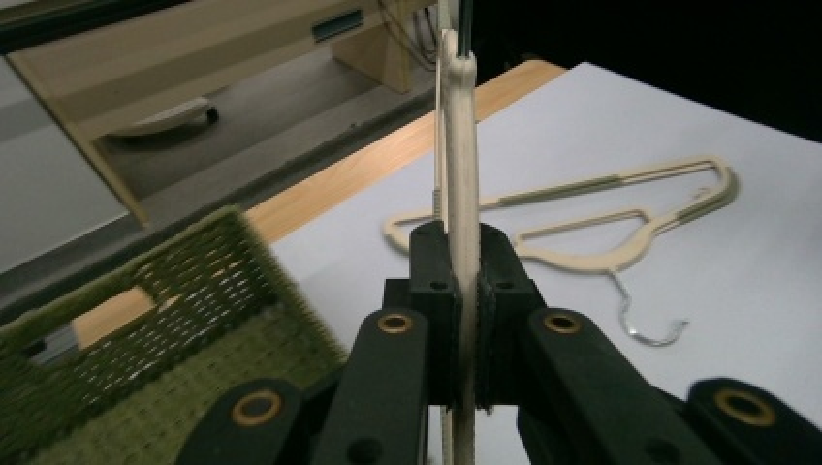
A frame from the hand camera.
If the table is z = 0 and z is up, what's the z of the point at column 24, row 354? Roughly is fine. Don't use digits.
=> ninety-three millimetres
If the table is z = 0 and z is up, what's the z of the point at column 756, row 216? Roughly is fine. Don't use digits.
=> zero millimetres
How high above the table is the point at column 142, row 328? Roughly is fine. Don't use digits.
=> fifty-eight millimetres
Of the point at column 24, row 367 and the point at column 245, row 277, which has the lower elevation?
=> the point at column 245, row 277
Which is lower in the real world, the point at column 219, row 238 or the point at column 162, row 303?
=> the point at column 162, row 303
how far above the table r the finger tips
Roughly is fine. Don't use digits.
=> two hundred fifty-five millimetres
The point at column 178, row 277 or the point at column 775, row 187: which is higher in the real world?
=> the point at column 178, row 277
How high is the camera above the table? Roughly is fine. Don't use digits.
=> three hundred forty-four millimetres
